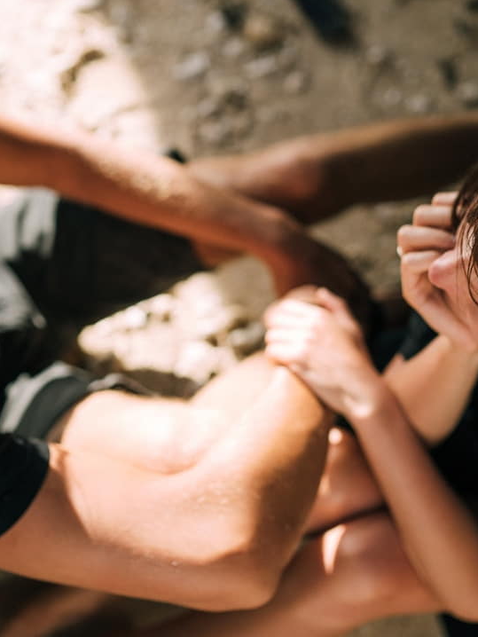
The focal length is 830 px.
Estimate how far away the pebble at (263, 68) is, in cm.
257.6
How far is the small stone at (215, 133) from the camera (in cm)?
248.0
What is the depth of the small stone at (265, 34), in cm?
260.5
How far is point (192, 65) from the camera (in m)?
2.592
